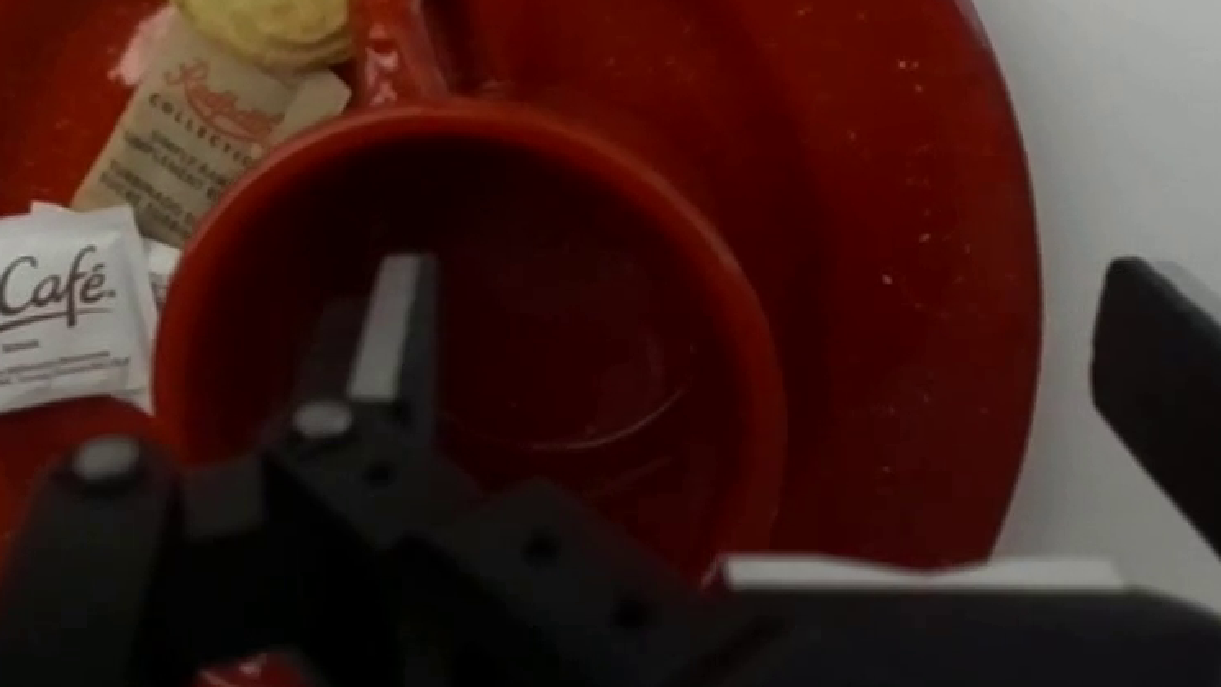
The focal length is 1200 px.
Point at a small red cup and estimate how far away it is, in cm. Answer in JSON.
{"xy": [608, 371], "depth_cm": 25.2}
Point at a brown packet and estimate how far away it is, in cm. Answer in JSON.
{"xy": [215, 109], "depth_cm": 25.9}
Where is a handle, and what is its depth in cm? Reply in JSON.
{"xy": [420, 56], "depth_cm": 18.8}
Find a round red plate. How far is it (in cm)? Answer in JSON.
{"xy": [725, 10], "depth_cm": 22.9}
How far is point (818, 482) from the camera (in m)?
0.237
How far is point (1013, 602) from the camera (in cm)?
9.5
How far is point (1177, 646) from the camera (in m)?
0.091
